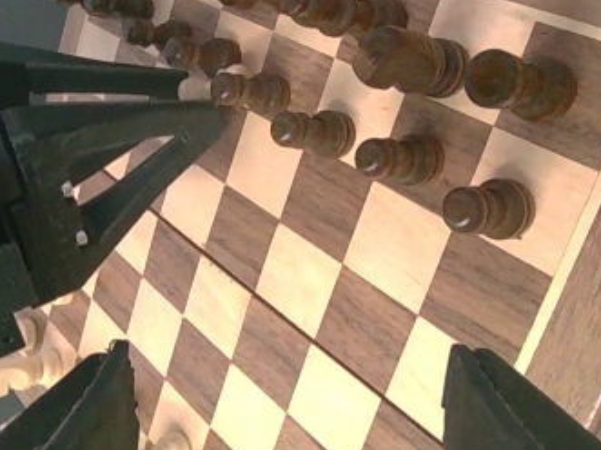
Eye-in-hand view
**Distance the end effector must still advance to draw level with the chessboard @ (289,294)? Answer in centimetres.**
12.4 centimetres.

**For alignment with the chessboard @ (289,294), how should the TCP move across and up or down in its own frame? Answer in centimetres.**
Right: 0.2 centimetres, down: 8.1 centimetres.

